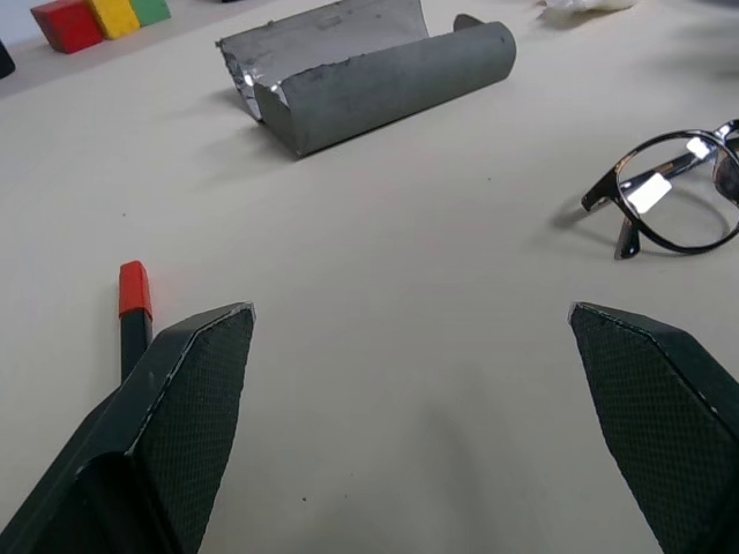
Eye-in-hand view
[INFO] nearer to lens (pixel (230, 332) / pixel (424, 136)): Pixel (230, 332)
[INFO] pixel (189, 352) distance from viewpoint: 7.0 cm
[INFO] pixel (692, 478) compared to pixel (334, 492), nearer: Pixel (692, 478)
